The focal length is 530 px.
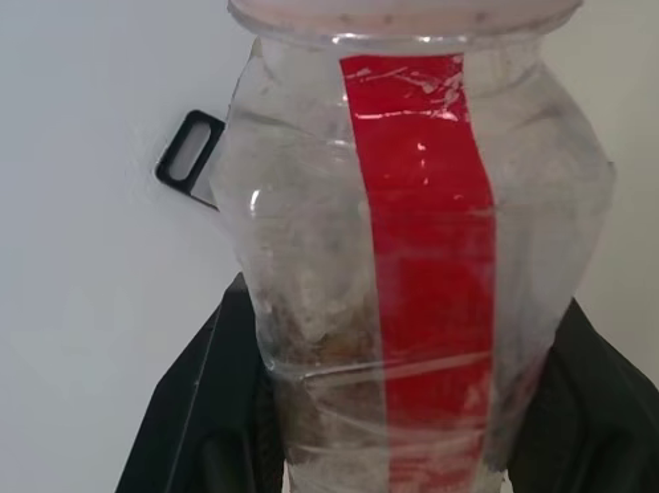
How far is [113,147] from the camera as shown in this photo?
0.455 m

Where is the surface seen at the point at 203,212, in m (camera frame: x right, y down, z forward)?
(-0.119, -0.032, 0.497)

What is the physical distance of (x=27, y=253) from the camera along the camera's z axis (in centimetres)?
42.0

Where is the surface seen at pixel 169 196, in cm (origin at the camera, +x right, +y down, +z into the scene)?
(-14.7, -4.6, 48.0)

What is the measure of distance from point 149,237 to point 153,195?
0.039m

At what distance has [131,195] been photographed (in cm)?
46.3

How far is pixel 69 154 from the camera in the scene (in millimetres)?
437

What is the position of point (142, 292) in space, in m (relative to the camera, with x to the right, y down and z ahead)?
(-0.166, 0.041, 0.468)

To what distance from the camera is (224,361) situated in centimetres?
6.8

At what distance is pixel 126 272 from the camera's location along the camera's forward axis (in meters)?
0.461

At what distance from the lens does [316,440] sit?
0.068m

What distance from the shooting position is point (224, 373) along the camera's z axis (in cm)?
6.7

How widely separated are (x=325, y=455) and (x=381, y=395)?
0.047 feet

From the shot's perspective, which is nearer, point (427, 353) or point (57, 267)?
point (427, 353)

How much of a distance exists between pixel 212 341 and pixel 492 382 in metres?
0.036

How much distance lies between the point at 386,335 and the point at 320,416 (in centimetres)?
1.5

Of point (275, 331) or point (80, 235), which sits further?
point (80, 235)

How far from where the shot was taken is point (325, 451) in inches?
2.68

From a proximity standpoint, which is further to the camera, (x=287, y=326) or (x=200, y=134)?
(x=200, y=134)
